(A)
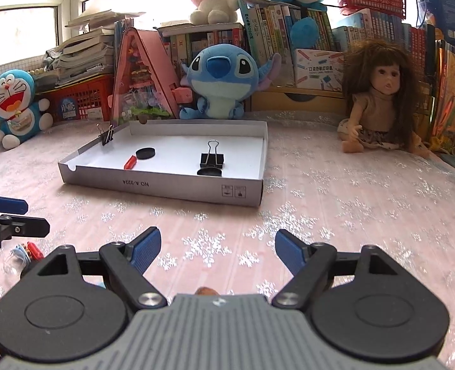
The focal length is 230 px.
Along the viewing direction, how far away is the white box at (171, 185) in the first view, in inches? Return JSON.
{"answer_in": 10.5}

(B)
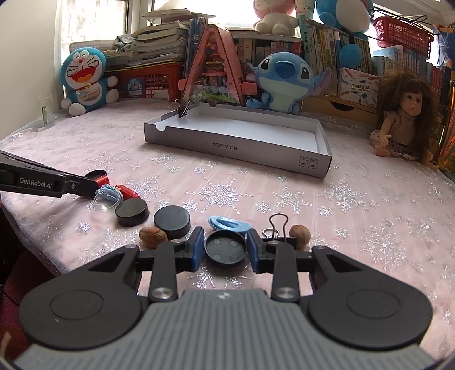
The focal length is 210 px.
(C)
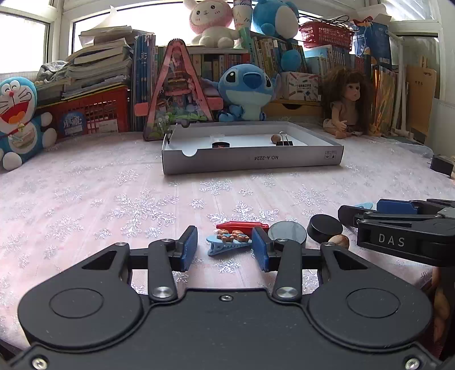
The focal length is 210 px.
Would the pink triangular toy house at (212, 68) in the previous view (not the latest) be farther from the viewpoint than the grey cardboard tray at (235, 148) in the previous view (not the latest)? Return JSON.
{"answer": true}

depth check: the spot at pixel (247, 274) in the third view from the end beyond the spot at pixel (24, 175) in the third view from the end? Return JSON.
{"answer": false}

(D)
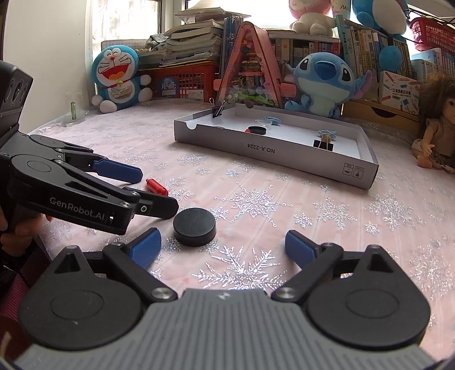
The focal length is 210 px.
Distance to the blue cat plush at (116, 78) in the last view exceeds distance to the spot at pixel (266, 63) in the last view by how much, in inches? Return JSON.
{"answer_in": 6.4}

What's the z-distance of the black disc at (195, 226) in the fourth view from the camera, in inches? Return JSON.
{"answer_in": 6.1}

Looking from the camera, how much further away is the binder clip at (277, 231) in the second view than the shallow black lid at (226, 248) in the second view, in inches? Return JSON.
{"answer_in": 1.8}

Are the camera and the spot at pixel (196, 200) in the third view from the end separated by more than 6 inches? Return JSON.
{"answer": true}

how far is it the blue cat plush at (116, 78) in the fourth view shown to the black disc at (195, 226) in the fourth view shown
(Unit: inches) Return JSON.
{"answer_in": 26.4}

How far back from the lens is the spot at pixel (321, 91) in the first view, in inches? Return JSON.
{"answer_in": 19.5}

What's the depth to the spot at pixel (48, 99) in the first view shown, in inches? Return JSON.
{"answer_in": 22.6}

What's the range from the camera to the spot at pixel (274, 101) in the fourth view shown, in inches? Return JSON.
{"answer_in": 18.4}

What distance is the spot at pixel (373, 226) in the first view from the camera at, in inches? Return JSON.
{"answer_in": 8.8}

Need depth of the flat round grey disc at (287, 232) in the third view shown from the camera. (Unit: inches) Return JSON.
{"answer_in": 6.5}

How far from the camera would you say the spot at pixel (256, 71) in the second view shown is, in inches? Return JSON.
{"answer_in": 18.9}

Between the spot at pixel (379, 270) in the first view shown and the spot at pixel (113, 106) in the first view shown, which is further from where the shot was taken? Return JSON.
{"answer": "spot at pixel (113, 106) in the first view shown"}

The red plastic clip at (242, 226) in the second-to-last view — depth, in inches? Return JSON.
{"answer_in": 6.8}

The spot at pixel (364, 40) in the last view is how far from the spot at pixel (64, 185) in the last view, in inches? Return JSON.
{"answer_in": 27.7}

